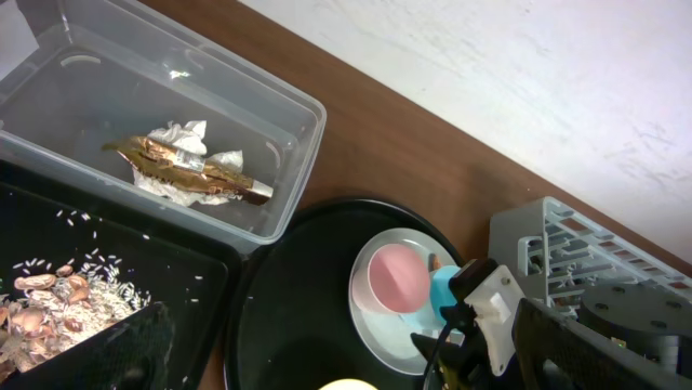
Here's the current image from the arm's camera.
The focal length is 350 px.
How far ahead of the fingertips is the gold-brown wrapper, measured along the gripper's pointing direction? A rough figure will do. Write numbers in words.
twenty-seven centimetres
How far ahead of the fingertips is the shallow black tray at <296, 348>, measured along the gripper's pointing direction? A rough figure will do. Write numbers in words.
twenty-two centimetres
How far ahead of the fingertips is the white tissue at <181, 137>, measured along the gripper's pointing direction? A rough figure will do. Write numbers in words.
thirty centimetres
By how much, and which way, is the white tissue at <181, 137> off to the side of the gripper? A rough figure will do. Write numbers in words.
left: eighteen centimetres
how far is the gold-brown wrapper off the gripper centerline, left or right? A rough figure will do. Write numbers in words.
left: nineteen centimetres
